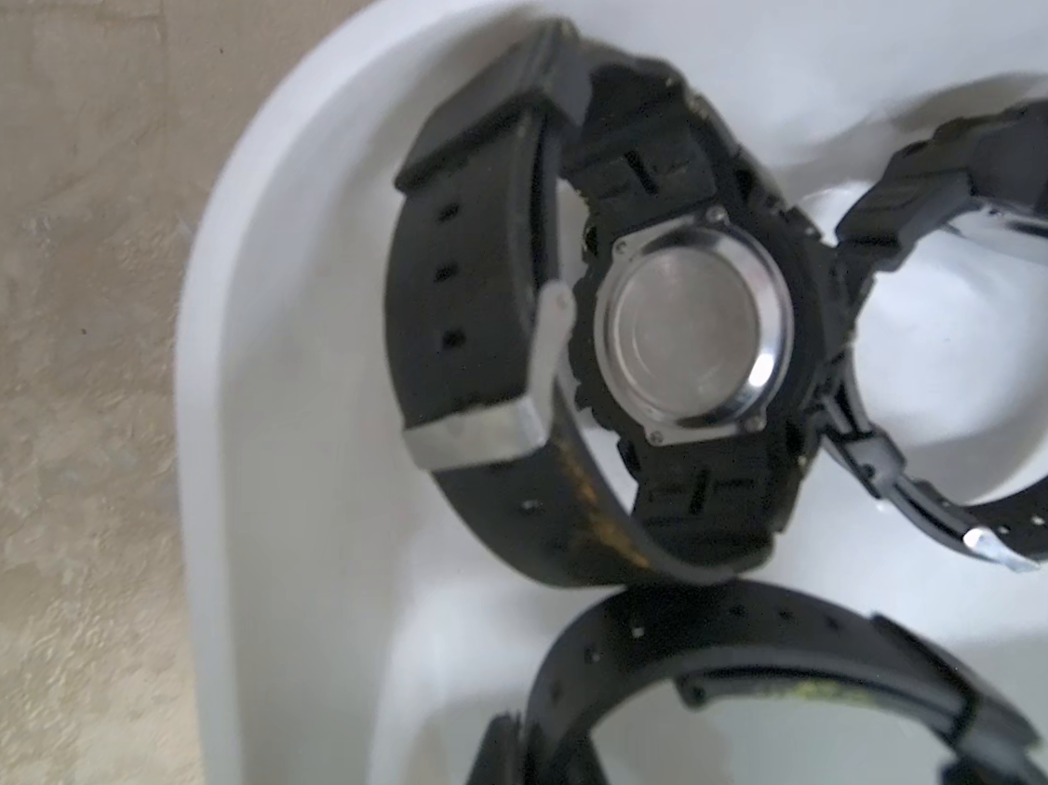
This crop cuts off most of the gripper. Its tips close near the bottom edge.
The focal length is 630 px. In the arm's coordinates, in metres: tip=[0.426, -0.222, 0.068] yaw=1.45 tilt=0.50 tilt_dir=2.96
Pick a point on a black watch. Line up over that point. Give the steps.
Black watch: pixel (703, 324)
Spot straight below the gripper: (533, 636)
Error right in the picture ≈ 0.030 m
Error up in the picture ≈ 0.062 m
Picture right, in the arm's axes = (cos(yaw), sin(yaw)) = (cos(1.45), sin(1.45)) = (0.121, 0.993)
Picture up, in the arm's axes = (-sin(yaw), cos(yaw)) = (-0.993, 0.121)
Move = error right × picture right + error up × picture up = 0.030 × (0.121, 0.993) + 0.062 × (-0.993, 0.121) = (-0.058, 0.037) m
Target = tip + move = (0.426, -0.222) + (-0.058, 0.037) = (0.368, -0.185) m
Length of the move = √((-0.058)² + 0.037²) = 0.069 m
Already lined up (within 0.02 m)? 0.069 ≥ 0.02, so no
